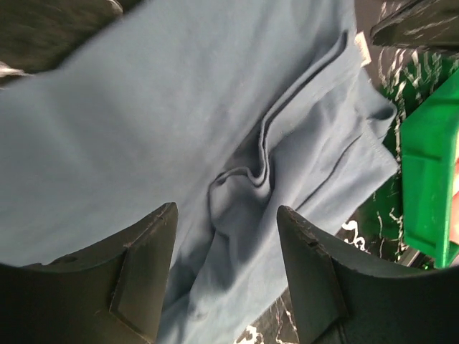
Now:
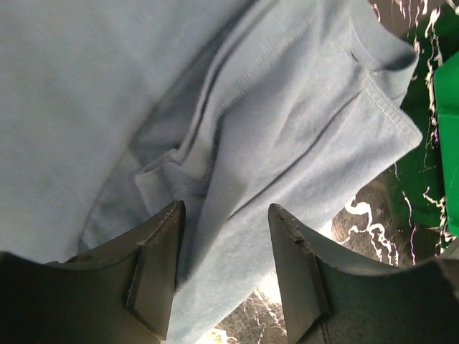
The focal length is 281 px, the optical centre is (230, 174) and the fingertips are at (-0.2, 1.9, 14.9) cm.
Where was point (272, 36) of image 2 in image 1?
[307, 98]
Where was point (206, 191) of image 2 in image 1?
[264, 209]
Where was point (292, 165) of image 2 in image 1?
[317, 189]
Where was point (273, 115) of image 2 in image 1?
[309, 150]
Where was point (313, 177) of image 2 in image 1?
[329, 198]
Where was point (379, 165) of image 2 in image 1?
[371, 187]
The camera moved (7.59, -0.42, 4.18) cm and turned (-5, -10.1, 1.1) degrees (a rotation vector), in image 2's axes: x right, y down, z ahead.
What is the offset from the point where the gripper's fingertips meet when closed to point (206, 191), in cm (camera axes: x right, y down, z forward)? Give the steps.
In image 1: (264, 209)
Lens distortion: small
Corrected for the turn = (264, 209) rotated by (5, 10.1, -1.1) degrees = (316, 184)
Parallax in x = 316 - 206 = 110 px
Pixels from centre = 316 - 230 = 86 px
Depth = (focal length * move right - pixels from centre * move ahead) / parallax = (281 * 7.59 - 86 * 4.18) / 110 = (2132.79 - 359.48) / 110 = 1773.31 / 110 = 16.1 cm
Right of the camera = (x - centre x) * depth / focal length = (206 - 230) * 16.1 / 281 = -1.4 cm
Down from the camera = (y - centre y) * depth / focal length = (191 - 174) * 16.1 / 281 = 1.0 cm
From the fingertips = (right, down, depth) - fingertips = (-1.4, 1.0, 16.1) - (-0.2, 1.9, 14.9) = (-1.2, -0.9, 1.2) cm
Between the fingers? maybe
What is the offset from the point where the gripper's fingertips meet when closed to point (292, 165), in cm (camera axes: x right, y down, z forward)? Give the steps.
In image 1: (317, 189)
Lens distortion: small
Corrected for the turn = (317, 189) rotated by (5, 10.1, -1.1) degrees = (375, 162)
Parallax in x = 375 - 292 = 83 px
Pixels from centre = 375 - 230 = 145 px
Depth = (focal length * move right - pixels from centre * move ahead) / parallax = (281 * 7.59 - 145 * 4.18) / 83 = (2132.79 - 606.1) / 83 = 1526.69 / 83 = 18.4 cm
Right of the camera = (x - centre x) * depth / focal length = (292 - 230) * 18.4 / 281 = 4.1 cm
Down from the camera = (y - centre y) * depth / focal length = (165 - 174) * 18.4 / 281 = -0.6 cm
From the fingertips = (right, down, depth) - fingertips = (4.1, -0.6, 18.4) - (-0.2, 1.9, 14.9) = (4.3, -2.5, 3.5) cm
Between the fingers? no
